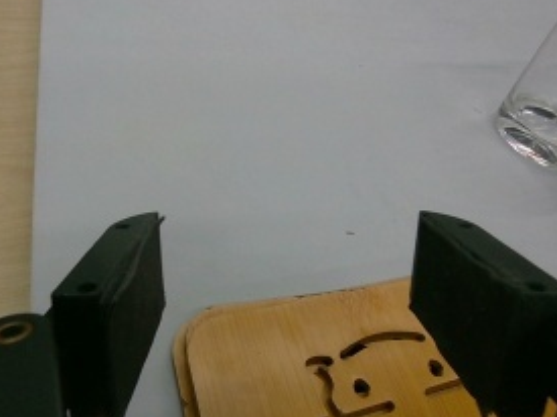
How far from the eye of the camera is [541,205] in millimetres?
262

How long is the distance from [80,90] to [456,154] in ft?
0.73

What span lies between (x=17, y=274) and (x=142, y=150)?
8.0 cm

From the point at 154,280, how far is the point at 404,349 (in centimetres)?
10.9

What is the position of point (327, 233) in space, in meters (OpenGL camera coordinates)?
(0.022, -0.012, -0.209)

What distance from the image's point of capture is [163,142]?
0.728 feet

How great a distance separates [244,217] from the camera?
0.665 feet

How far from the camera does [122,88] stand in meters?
0.24

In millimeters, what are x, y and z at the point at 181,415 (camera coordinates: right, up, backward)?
(-32, -68, -141)

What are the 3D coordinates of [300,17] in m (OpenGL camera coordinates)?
(0.017, 0.150, -0.347)

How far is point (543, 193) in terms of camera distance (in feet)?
0.89

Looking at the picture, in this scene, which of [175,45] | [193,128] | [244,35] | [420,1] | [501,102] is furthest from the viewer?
[420,1]

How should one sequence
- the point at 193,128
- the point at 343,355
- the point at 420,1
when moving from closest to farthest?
the point at 343,355 < the point at 193,128 < the point at 420,1

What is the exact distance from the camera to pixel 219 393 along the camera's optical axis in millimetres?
139

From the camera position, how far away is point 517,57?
390 millimetres

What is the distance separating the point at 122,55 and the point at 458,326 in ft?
0.81

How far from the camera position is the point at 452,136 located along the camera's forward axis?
287 mm

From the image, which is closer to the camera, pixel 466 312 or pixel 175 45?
pixel 466 312

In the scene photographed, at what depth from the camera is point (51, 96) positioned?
225 mm

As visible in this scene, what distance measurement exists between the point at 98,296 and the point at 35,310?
10.5 cm

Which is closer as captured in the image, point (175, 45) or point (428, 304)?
point (428, 304)

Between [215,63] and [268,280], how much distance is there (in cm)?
15.9

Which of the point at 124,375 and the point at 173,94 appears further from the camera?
the point at 173,94
